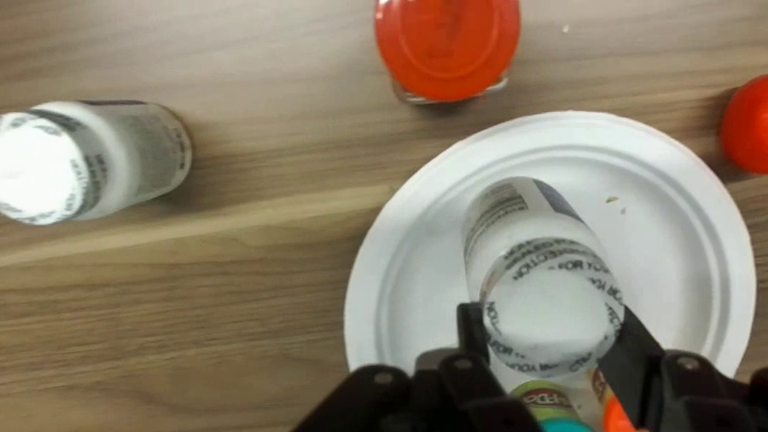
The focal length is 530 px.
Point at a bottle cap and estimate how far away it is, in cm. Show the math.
Position in the image: (447, 38)
Edge pixels: (379, 50), (514, 50)
Span in pixels = 514 − 379 = 135 px
Actual span ≈ 4.0 cm
Distance from the camera = focal length × actual span ÷ span in pixels = 530 × 4.0 ÷ 135 = 15.7 cm
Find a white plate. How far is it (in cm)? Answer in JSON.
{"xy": [669, 228], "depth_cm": 28.3}
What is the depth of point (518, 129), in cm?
24.8
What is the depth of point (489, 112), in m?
0.268
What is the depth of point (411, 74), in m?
0.160
